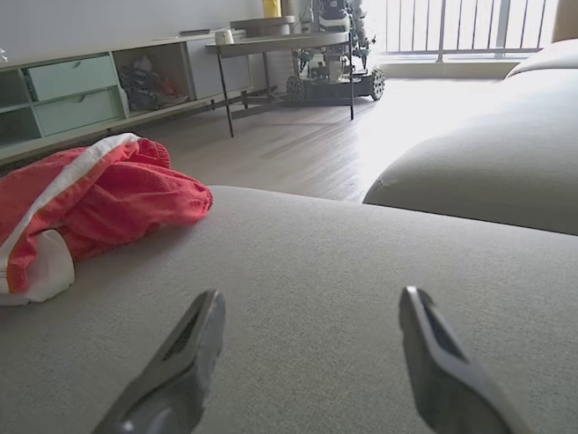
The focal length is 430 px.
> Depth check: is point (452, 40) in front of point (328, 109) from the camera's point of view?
No.
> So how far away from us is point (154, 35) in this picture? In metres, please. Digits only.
2.88
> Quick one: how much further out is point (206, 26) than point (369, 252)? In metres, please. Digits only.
2.83
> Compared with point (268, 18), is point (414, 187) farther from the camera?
No.
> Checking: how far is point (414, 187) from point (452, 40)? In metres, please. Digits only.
3.68
